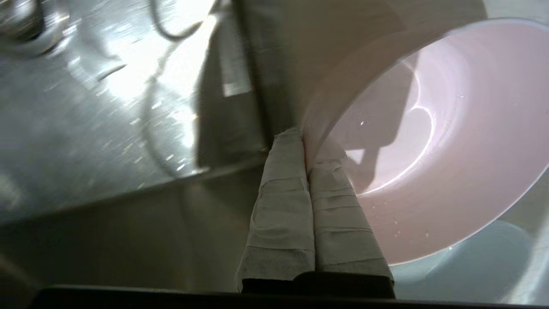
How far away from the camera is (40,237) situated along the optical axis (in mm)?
397

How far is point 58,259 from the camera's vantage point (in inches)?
15.33

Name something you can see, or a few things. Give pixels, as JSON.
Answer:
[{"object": "pale pink bowl", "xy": [432, 141]}, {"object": "pale blue-white bowl", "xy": [484, 262]}]

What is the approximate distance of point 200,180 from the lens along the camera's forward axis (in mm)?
398
